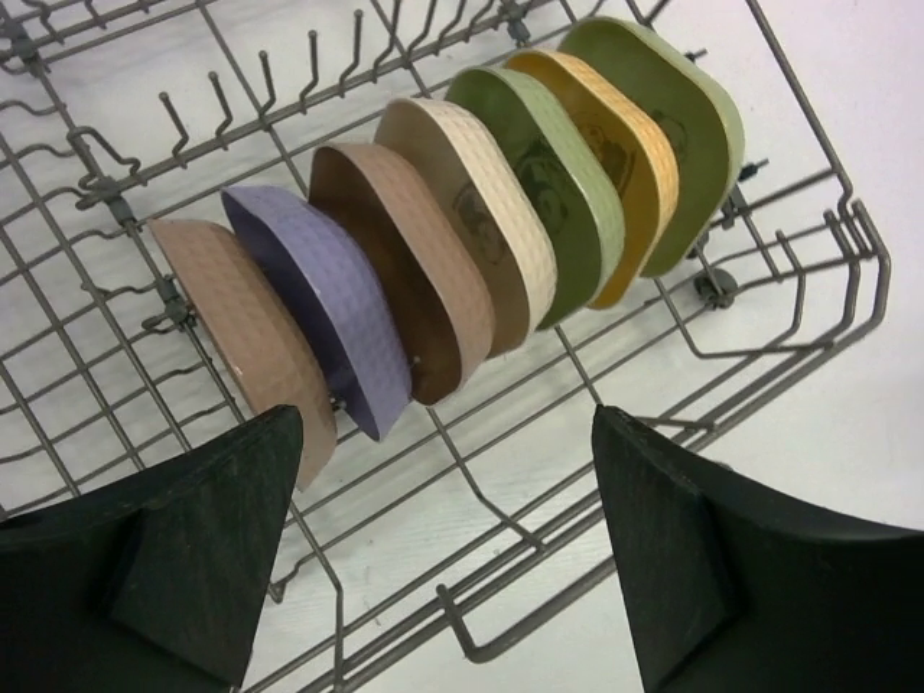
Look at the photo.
1. Which item is closer to the fingertips of the robot's gripper, the green plate at <563, 179> or the tan plate at <262, 345>?
tan plate
2. Horizontally in the image, is the rack at <117, 386> on the left or the right of the tan plate at <262, 345>?
left
3. Does the yellow plate at <624, 137> lie to the right of the claw here? Yes or no?
yes
4. Relative to the rack at <117, 386>, is the tan plate at <262, 345> closer to or farther from the camera?
closer
5. Would the fingertips undershoot the level of the yellow plate at <624, 137> were the gripper moved 0.4 m forward along its axis? Yes or no?
no
6. In the image, does the rack at <117, 386> appear up or down from the green plate at <563, 179>?
down
